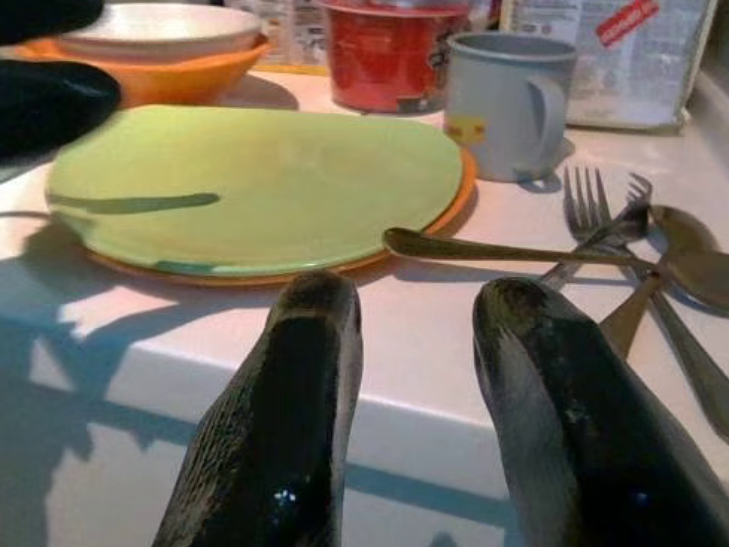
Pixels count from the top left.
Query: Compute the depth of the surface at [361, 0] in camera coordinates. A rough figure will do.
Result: 571 mm
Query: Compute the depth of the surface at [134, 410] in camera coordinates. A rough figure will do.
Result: 253 mm
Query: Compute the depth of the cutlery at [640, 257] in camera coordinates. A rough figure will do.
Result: 293 mm
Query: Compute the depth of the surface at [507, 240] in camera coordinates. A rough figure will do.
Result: 307 mm
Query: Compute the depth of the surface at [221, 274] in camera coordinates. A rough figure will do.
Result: 243 mm
